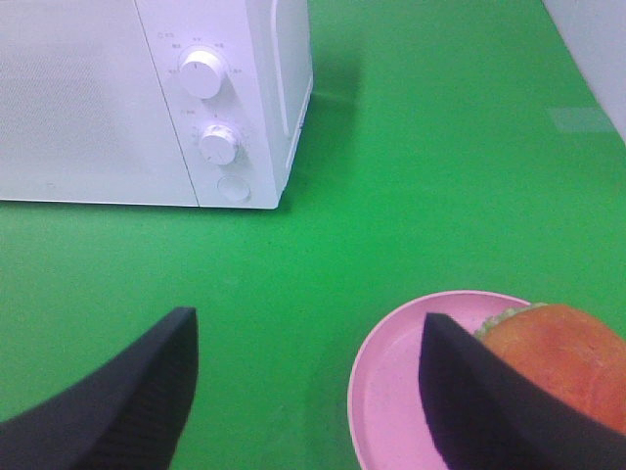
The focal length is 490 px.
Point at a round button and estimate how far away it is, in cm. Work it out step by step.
Pixel: (201, 69)
Endpoints: (186, 89), (217, 58)
Apparent size = √((217 - 186)² + (89 - 58)²) = 44 px
True size ≈ 3.8 cm
Distance = focal length × true size / apparent size = 490 × 3.8 / 44 = 42.3 cm
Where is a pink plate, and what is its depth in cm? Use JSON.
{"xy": [389, 433], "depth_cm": 36.4}
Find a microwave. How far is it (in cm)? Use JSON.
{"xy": [138, 102], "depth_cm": 45.7}
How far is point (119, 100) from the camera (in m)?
0.459
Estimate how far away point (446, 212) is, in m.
0.526
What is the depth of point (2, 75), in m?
0.450
